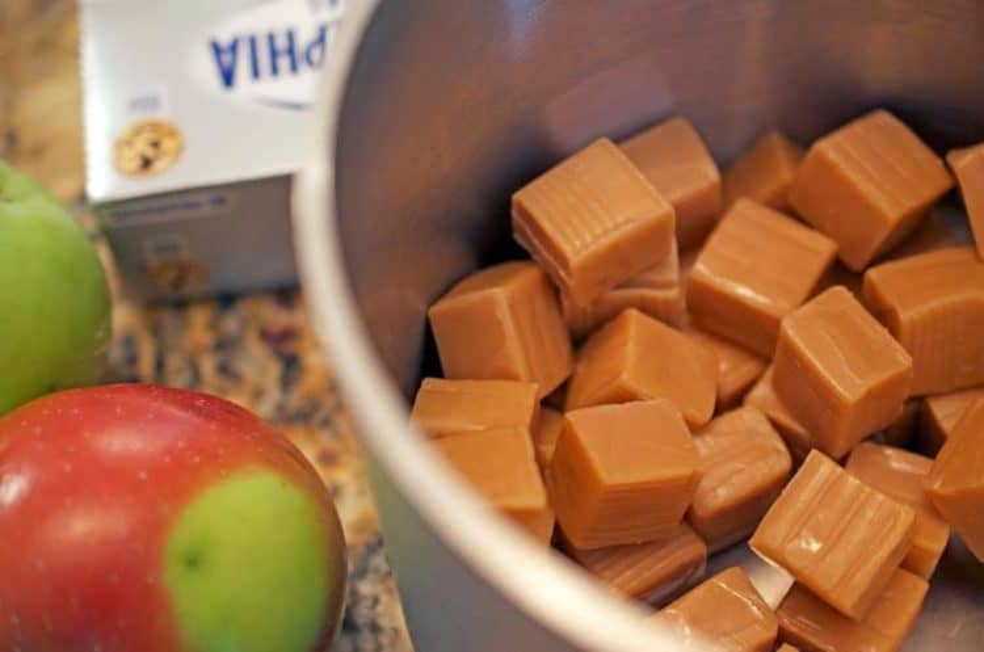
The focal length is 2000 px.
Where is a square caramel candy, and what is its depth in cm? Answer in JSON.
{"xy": [836, 535], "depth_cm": 29.0}
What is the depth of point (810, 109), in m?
0.339
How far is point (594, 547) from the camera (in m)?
0.298
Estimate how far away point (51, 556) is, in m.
0.274
